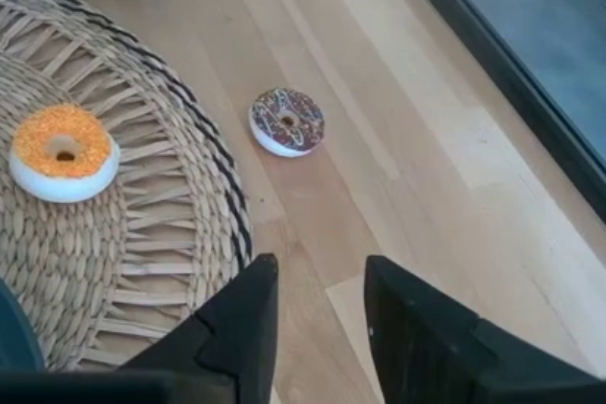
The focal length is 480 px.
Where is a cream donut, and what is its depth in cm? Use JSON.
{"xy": [65, 150], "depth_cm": 22.9}
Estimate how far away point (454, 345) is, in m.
0.07
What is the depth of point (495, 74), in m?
0.41
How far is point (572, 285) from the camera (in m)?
0.31
